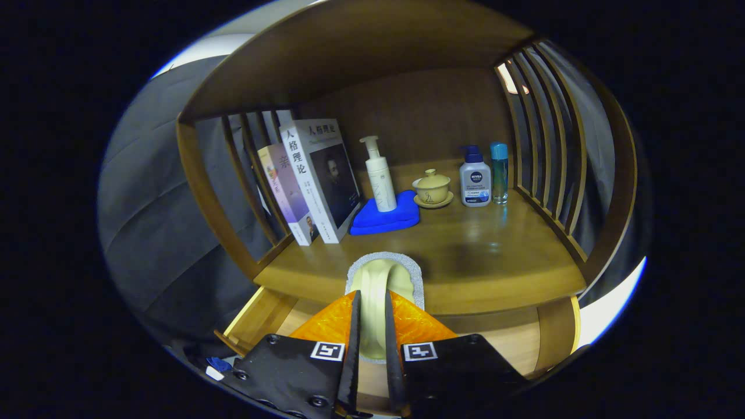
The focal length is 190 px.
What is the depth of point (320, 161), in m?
0.326
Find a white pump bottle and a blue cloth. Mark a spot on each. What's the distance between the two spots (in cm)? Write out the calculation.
White pump bottle: at (376, 163), depth ~ 36.5 cm
Blue cloth: at (373, 222), depth ~ 36.6 cm
Difference in the image plane ~ 13.2 cm
Depth difference = 36.6 - 36.5 = 0.1 cm
Straight-line distance = sqrt(difference in the image plane**2 + depth difference**2) = sqrt(13.2**2 + 0.1**2) = 13.2 cm
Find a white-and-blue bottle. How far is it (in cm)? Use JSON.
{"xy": [474, 169], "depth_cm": 31.6}
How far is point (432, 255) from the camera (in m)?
0.265
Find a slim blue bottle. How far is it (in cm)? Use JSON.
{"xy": [497, 147], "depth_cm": 28.3}
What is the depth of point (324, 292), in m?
0.244
